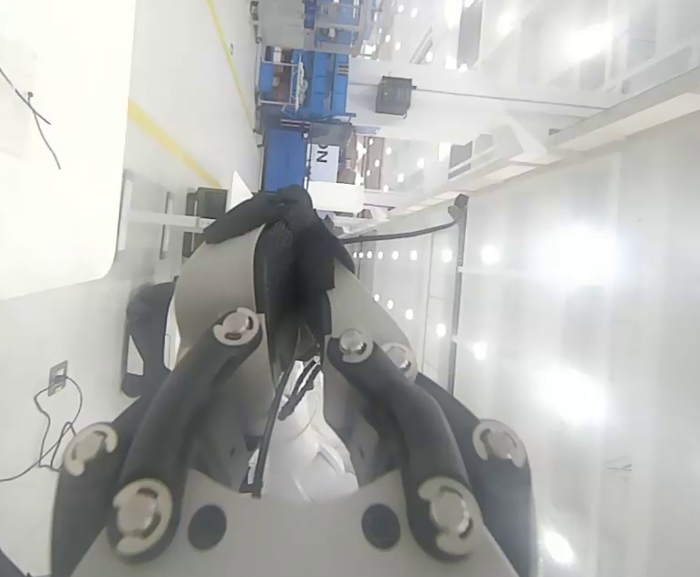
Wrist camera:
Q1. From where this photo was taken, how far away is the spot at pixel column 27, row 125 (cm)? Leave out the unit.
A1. 39.2

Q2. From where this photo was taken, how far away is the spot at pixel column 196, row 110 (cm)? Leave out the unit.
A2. 304.5

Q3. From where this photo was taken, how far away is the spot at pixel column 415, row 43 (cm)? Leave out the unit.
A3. 610.7

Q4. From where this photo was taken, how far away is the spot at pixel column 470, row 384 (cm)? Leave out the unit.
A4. 629.8

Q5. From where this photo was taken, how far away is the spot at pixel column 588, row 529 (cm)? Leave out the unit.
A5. 485.7

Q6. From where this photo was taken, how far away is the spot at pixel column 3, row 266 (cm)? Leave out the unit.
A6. 39.1

